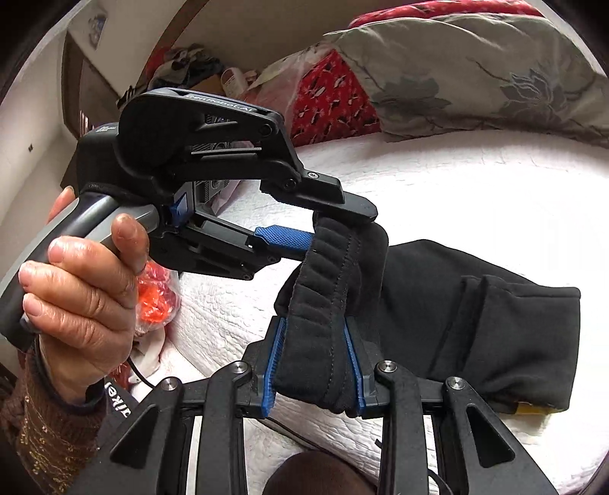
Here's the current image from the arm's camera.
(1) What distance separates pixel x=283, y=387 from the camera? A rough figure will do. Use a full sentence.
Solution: The distance between the lens and pixel x=283, y=387 is 8cm.
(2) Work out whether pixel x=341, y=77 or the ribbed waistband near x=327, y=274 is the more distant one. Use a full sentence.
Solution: Of the pair pixel x=341, y=77 and the ribbed waistband near x=327, y=274, the one farther out is pixel x=341, y=77.
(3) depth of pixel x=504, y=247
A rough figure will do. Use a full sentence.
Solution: Measured from the camera, pixel x=504, y=247 is 19cm away.
